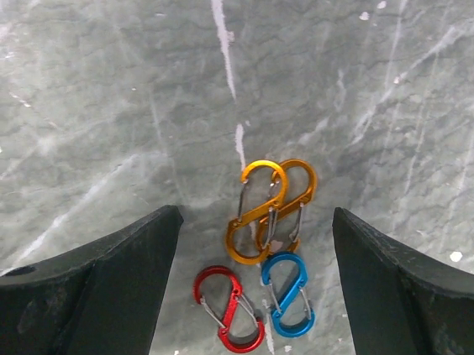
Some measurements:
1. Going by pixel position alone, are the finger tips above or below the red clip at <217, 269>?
Above
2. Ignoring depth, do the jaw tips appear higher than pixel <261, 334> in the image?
Yes
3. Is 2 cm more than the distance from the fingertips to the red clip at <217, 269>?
No
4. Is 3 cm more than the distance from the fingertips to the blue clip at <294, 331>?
No
